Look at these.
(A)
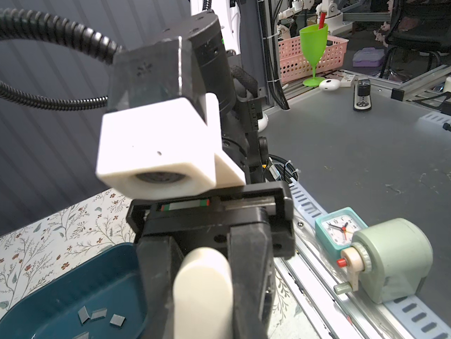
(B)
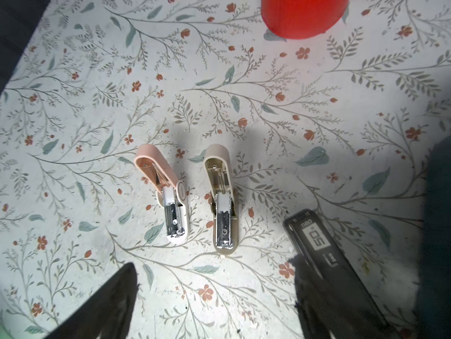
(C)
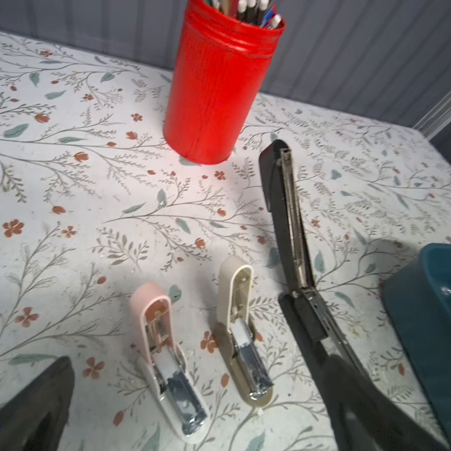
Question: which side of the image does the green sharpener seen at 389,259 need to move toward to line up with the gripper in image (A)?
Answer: left

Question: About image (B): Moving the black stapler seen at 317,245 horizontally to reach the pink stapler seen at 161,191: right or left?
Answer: left

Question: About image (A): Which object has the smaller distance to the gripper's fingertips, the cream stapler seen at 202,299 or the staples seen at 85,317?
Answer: cream stapler

